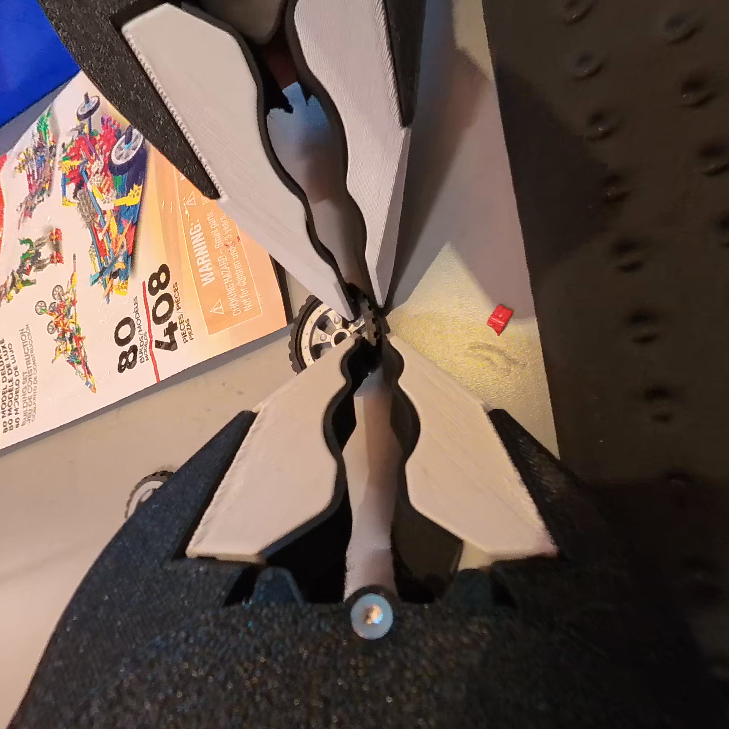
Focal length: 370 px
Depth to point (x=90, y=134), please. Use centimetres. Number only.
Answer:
27.0
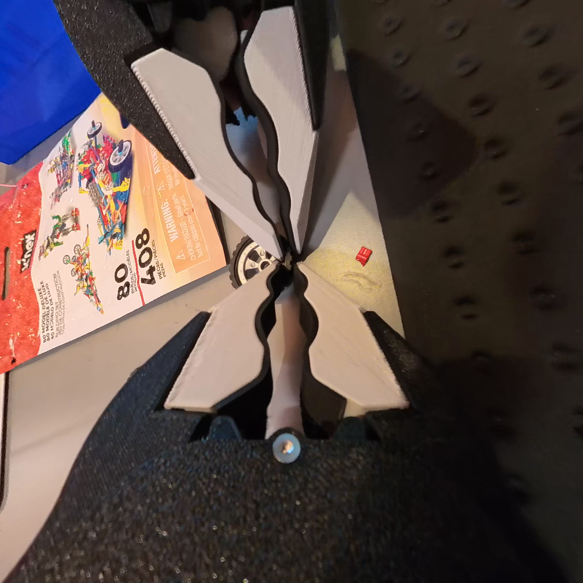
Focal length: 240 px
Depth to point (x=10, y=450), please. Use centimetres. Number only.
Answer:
26.4
